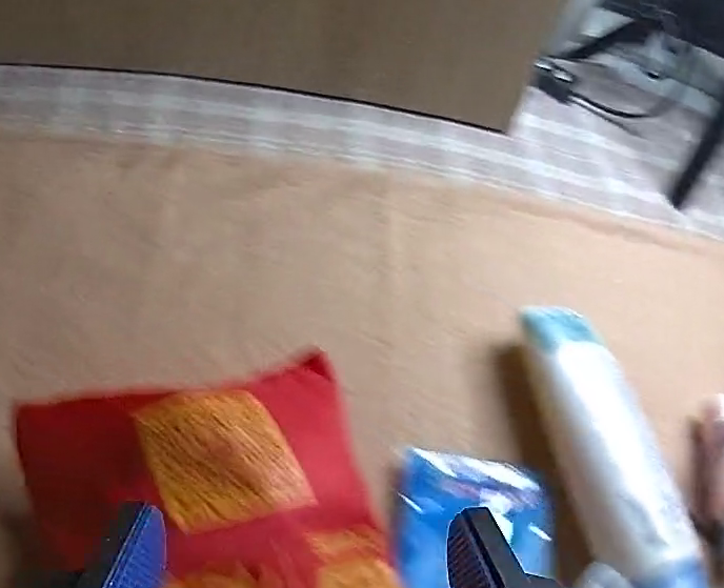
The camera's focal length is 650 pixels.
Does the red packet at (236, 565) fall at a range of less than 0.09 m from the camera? no
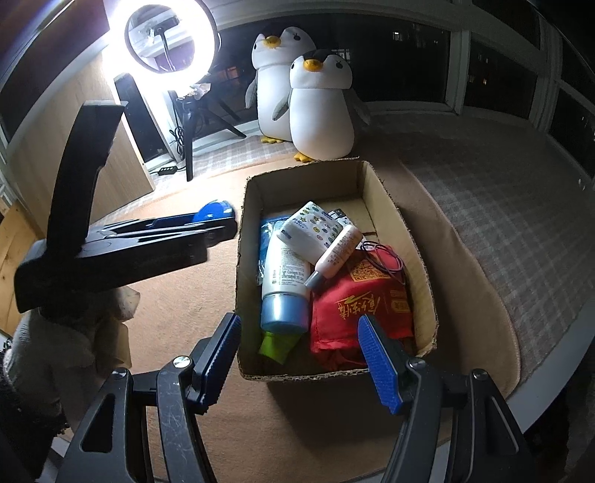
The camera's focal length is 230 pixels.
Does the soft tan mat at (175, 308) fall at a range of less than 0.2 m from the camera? no
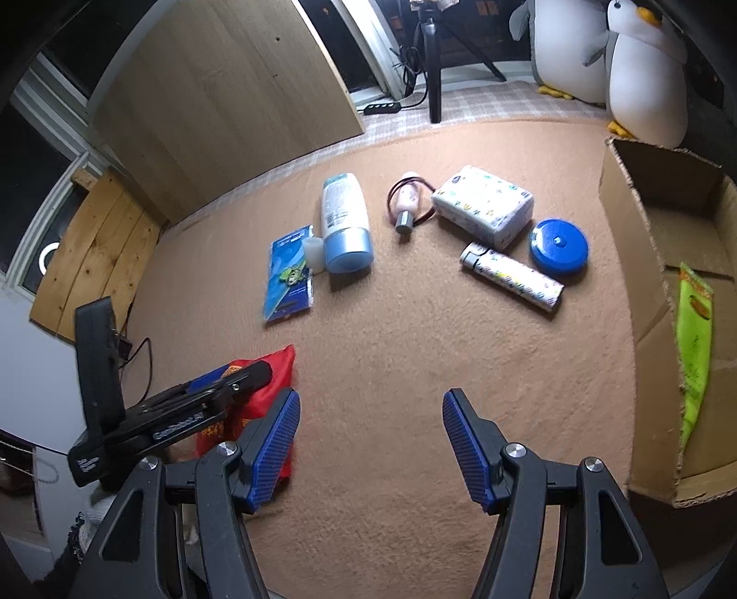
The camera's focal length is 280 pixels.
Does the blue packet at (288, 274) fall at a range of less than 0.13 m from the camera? no
